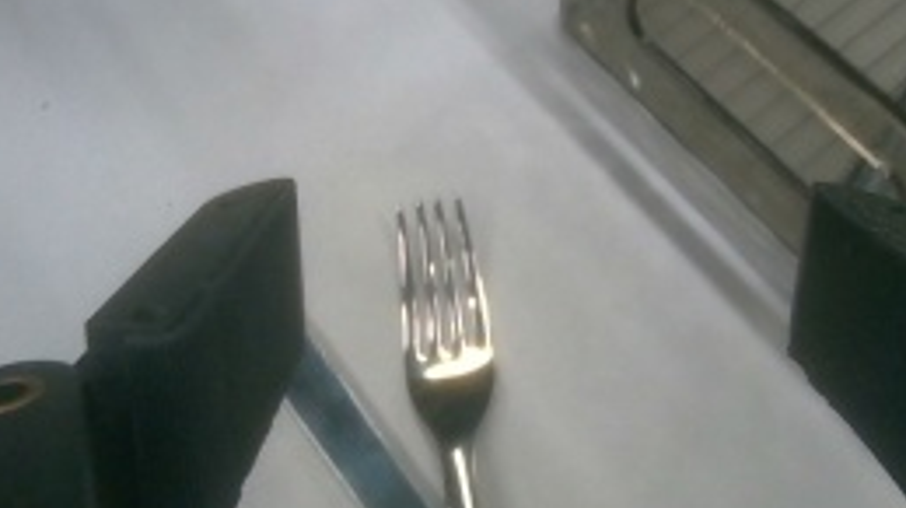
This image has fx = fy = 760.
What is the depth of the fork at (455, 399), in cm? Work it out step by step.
Real size ≈ 2.0 cm
Edges: (413, 404), (486, 396)
Apparent size = √((486 − 413)² + (404 − 396)²) = 73 px
Distance from the camera = focal length × real size ÷ apparent size = 760 × 2.0 ÷ 73 = 20.8 cm
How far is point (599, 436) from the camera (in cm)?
19.9
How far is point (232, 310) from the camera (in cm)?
7.5
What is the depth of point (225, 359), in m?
0.073
